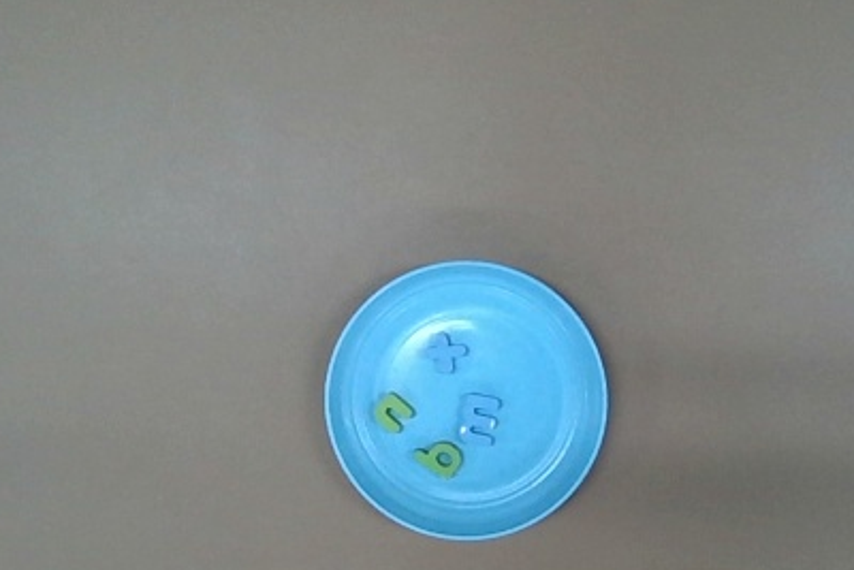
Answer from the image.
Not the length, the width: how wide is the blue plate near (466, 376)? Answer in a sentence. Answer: The blue plate near (466, 376) has a width of 20.0 cm.
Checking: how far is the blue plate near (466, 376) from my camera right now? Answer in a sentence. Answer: The range from the camera to the blue plate near (466, 376) is 60.4 cm.
